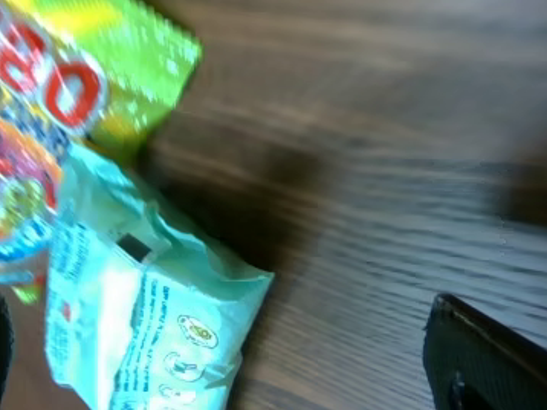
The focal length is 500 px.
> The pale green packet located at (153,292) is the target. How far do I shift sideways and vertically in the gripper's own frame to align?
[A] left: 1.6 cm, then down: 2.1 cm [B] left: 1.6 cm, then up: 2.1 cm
A
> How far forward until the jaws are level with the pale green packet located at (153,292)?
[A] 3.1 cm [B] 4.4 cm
A
